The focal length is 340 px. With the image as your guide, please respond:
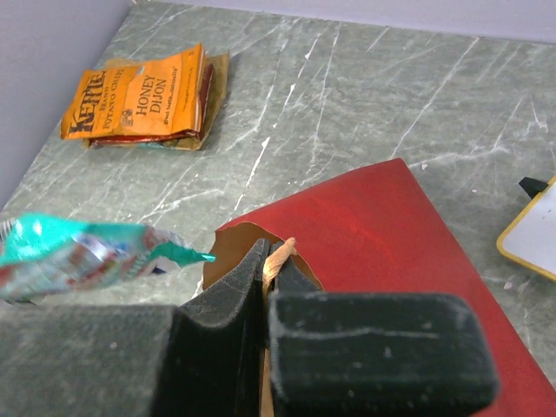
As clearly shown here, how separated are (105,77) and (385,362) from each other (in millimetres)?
773

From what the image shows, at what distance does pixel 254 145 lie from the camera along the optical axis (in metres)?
0.600

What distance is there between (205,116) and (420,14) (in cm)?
41.4

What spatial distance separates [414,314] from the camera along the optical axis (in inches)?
1.66

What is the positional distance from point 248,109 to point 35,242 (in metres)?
0.471

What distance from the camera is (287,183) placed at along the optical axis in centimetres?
55.8

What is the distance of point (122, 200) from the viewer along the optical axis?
0.634 m

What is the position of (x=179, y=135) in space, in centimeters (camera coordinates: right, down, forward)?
(-18.8, -12.5, 61.1)

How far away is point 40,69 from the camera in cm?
72.4

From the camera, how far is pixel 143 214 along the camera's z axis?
0.611 metres

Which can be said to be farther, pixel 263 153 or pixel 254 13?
pixel 254 13

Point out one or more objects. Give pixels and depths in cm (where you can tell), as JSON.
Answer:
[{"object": "thin tan handle", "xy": [278, 254]}, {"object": "flat orange chip bag", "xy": [139, 91], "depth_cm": 62.5}, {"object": "white framed board", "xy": [534, 226], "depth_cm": 41.1}, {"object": "grey table", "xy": [347, 79], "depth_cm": 59.8}]

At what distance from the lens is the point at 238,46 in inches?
27.31

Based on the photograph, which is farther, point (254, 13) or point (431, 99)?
point (254, 13)

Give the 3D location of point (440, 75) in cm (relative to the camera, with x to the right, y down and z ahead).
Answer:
(25.6, -21.4, 55.5)

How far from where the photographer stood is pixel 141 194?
628 millimetres

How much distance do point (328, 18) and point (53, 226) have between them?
623 mm

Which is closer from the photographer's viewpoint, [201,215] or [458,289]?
[458,289]
